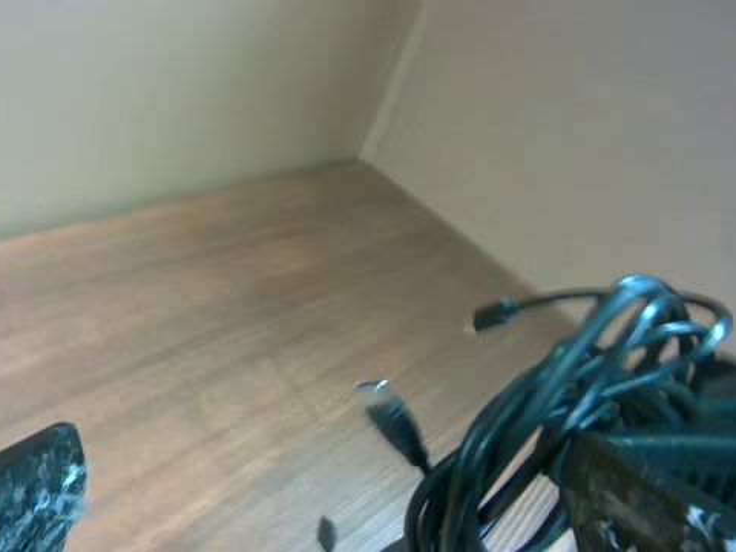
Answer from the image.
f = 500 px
Of point <339, 108> and point <180, 126>, the shallower in depth is point <180, 126>.
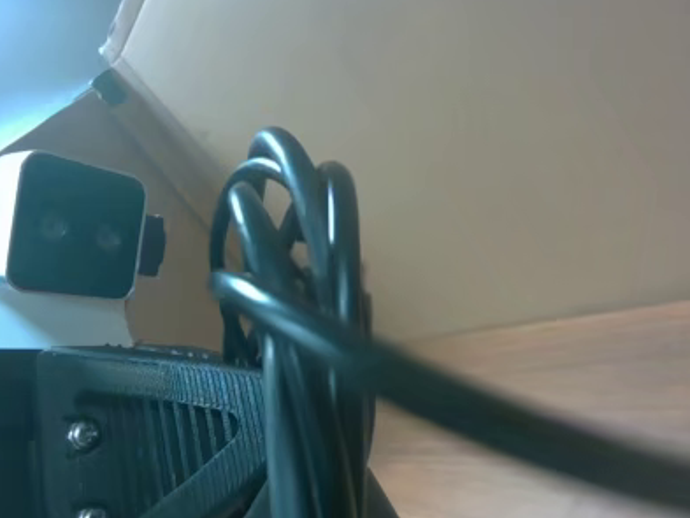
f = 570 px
Of point <675, 232> and point <57, 160>, the shallower in depth is point <57, 160>.
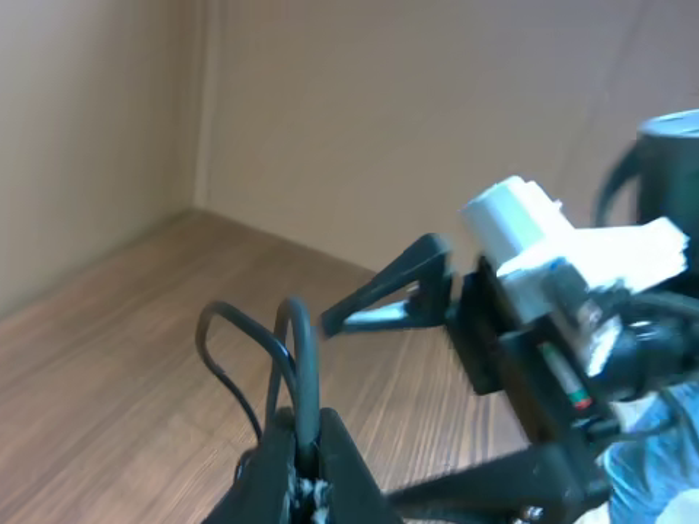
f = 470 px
Of point <213, 205> and point <242, 342>, the shallower in depth is point <242, 342>.
